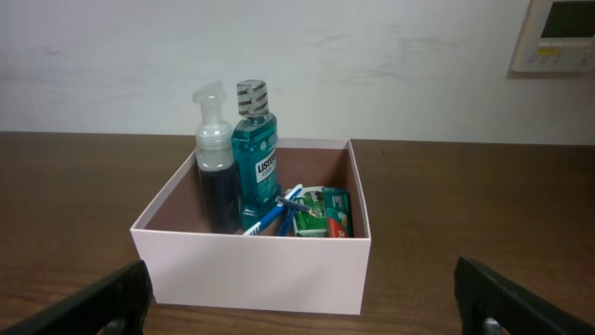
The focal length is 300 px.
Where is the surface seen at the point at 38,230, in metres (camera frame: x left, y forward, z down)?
(0.330, 0.384, 0.082)

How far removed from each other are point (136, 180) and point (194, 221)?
190 millimetres

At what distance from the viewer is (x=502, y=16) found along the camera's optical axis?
493 millimetres

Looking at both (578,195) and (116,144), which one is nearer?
(578,195)

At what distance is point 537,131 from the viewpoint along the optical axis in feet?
1.913

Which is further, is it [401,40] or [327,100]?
[327,100]

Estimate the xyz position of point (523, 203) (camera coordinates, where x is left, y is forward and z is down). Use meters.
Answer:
(-0.324, 0.422, 0.052)

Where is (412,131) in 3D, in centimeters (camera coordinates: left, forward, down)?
(-23.7, 60.7, -7.0)

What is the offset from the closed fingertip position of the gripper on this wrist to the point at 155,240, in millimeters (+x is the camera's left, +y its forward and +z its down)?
(111, 146, 24)

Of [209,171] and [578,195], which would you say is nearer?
[209,171]

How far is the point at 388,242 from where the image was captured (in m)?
0.358

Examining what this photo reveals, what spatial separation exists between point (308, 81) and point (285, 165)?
0.233 meters

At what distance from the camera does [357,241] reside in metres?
0.229

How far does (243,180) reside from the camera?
33.8 cm

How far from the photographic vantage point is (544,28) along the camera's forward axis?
1.593 ft

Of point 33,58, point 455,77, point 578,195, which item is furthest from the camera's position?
point 33,58

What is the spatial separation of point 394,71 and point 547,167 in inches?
12.12

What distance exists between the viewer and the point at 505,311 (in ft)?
0.234

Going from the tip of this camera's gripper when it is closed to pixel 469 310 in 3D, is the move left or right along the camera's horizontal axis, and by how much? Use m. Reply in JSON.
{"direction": "right", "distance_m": 0.051}

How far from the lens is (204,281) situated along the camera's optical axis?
0.261 meters

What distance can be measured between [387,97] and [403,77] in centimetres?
4.4

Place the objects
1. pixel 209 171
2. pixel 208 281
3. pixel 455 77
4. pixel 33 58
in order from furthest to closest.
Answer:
pixel 33 58, pixel 455 77, pixel 209 171, pixel 208 281

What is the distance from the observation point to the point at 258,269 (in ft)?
0.816

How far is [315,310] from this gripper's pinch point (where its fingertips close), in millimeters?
203

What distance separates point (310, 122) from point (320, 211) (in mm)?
295

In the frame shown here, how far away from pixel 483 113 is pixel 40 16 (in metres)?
0.862

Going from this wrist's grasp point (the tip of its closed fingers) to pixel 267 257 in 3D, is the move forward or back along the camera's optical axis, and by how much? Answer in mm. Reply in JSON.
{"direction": "forward", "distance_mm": 146}
